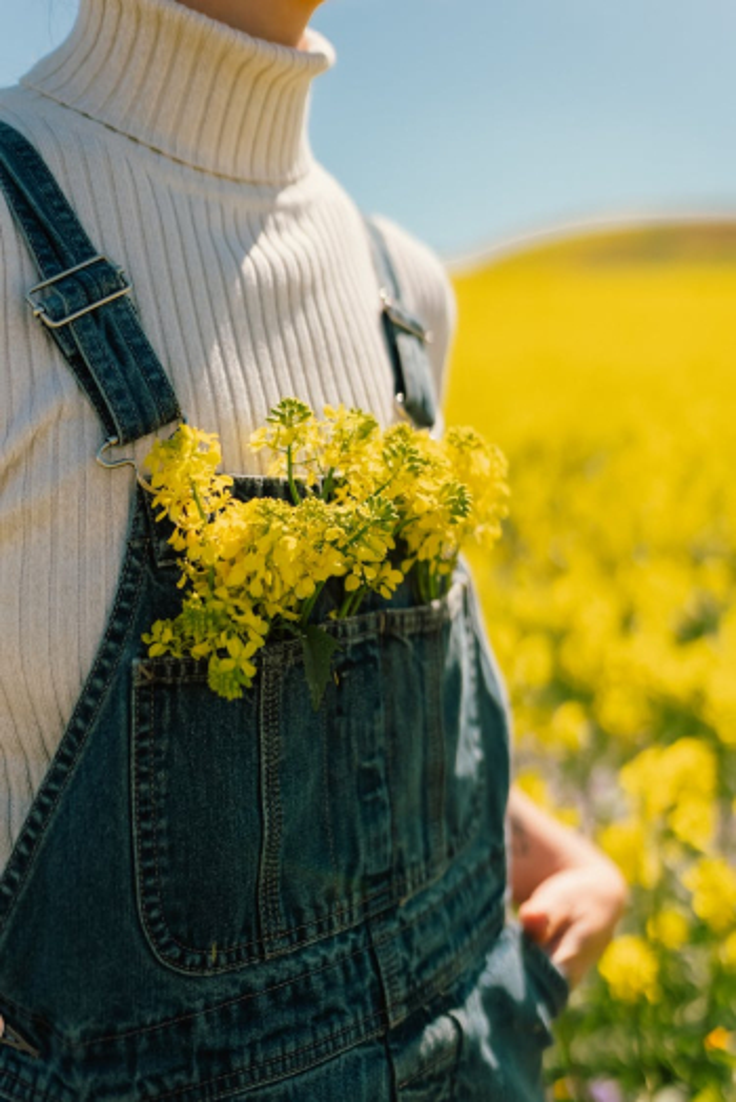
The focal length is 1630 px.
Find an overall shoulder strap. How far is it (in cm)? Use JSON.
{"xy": [404, 341], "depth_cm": 96.7}
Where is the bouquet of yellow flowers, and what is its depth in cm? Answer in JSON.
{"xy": [316, 528], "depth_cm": 76.1}
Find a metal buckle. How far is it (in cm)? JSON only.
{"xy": [80, 312], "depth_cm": 76.7}
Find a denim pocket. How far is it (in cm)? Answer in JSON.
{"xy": [305, 785], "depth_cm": 82.2}
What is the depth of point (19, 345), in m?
0.769
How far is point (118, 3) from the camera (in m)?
0.864
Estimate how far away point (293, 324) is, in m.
0.882
